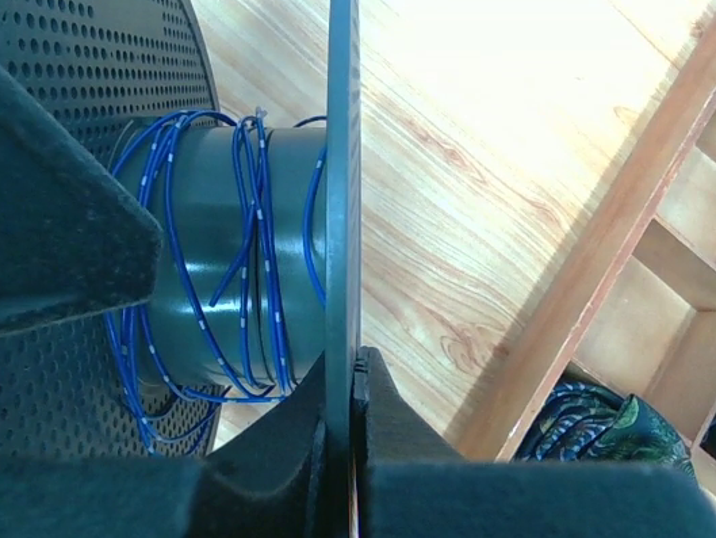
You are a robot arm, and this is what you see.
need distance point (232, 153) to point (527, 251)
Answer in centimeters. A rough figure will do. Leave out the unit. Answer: 21
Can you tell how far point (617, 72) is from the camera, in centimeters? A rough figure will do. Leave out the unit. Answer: 35
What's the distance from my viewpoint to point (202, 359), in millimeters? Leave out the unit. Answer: 160
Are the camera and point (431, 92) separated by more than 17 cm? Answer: yep
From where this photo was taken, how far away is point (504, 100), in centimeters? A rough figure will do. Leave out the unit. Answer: 33
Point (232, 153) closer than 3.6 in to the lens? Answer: nope
